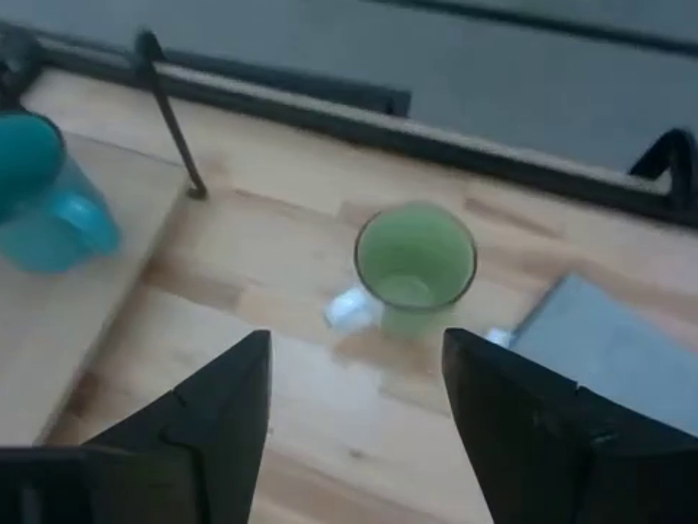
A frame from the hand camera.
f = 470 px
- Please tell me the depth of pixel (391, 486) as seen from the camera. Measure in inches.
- about 14.8 in
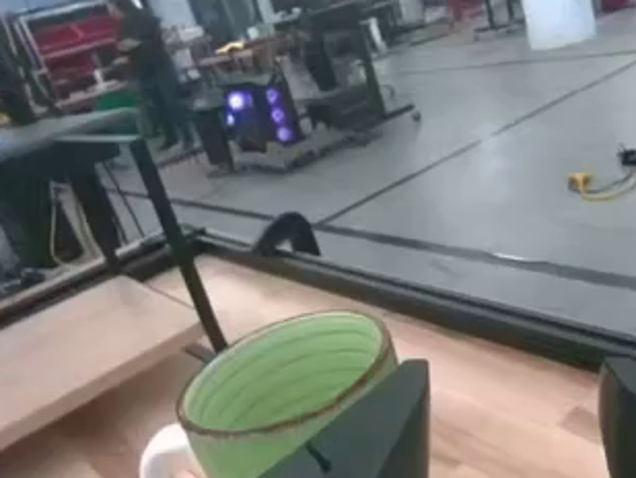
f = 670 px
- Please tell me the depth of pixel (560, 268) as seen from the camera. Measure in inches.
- about 92.2 in
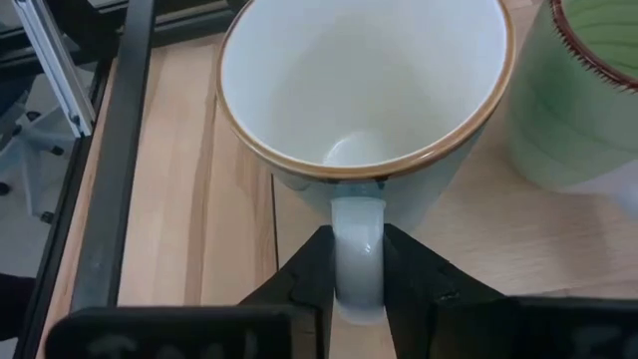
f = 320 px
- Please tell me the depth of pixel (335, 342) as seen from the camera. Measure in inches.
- about 8.6 in
